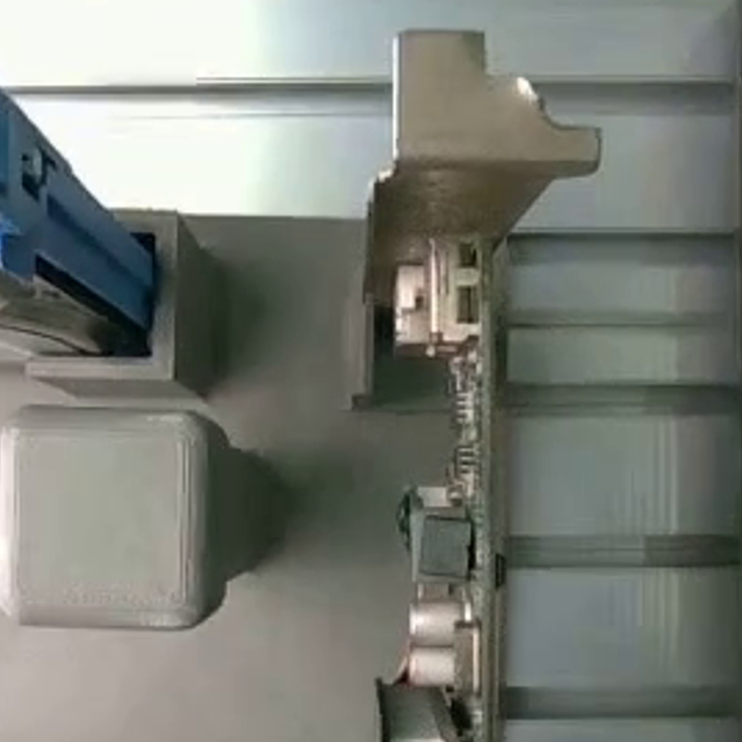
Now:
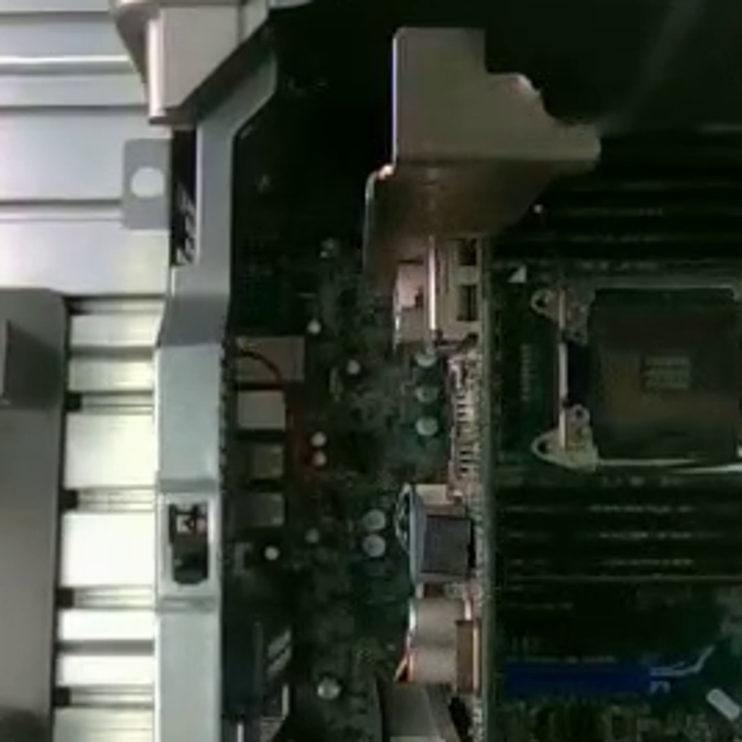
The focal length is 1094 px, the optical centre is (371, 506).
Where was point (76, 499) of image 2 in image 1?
[521, 553]
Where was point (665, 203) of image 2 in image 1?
out of view
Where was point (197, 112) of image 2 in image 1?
out of view
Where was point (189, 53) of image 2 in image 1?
out of view
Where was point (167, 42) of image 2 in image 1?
out of view
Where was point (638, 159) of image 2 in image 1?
out of view
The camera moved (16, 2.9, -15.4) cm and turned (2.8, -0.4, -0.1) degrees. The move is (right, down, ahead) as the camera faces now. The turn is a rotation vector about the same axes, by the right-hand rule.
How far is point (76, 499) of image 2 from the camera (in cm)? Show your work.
In image 1: (521, 553)
Lens distortion: small
Corrected for the turn = (521, 553) rotated by (-2.8, 0.4, 0.1) degrees = (529, 607)
Parallax in x = 529 - 76 = 453 px
Pixels from centre = 529 - 371 = 158 px
Depth = (focal length * move right - pixels from centre * move ahead) / parallax = (1094 * 16 - 158 * (-15.4)) / 453 = (17504 - (-2433.2)) / 453 = 19937.2 / 453 = 44.0 cm
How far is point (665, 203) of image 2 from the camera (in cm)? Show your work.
In image 1: out of view, so can't triangulate
Depth by eye ~ 41.9 cm
